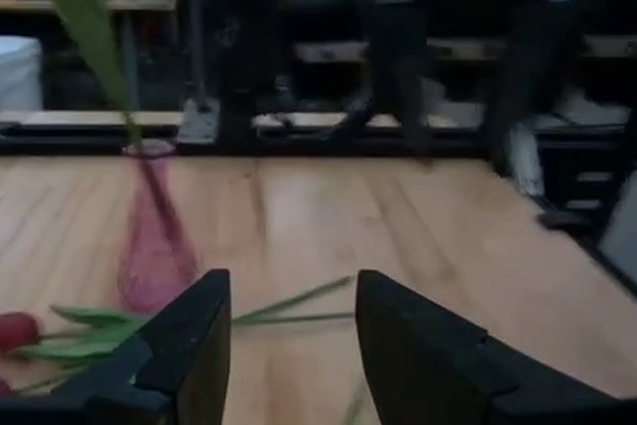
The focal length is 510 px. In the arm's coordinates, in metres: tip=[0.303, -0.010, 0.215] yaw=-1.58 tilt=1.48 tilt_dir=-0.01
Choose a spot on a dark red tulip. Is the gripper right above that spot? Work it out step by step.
Dark red tulip: at (8, 330)
Where the gripper would land: below the image
Offset right in the image: about -0.186 m
Offset up in the image: about 0.204 m
Image right, in the arm's axes = (cos(yaw), sin(yaw)) = (cos(-1.58), sin(-1.58)) = (-0.009, -1.000)
Image up, in the arm's axes = (-sin(yaw), cos(yaw)) = (1.000, -0.009)
Move = offset right * image right + offset up * image up = -0.186 * (-0.009, -1.000) + 0.204 * (1.000, -0.009) = (0.206, 0.184) m
Goal = tip + move = (0.303, -0.010) + (0.206, 0.184) = (0.509, 0.174) m
Distance to move = sqrt(0.206^2 + 0.184^2) = 0.276 m
Lined up (within 0.02 m)? 0.276 >= 0.02, so no
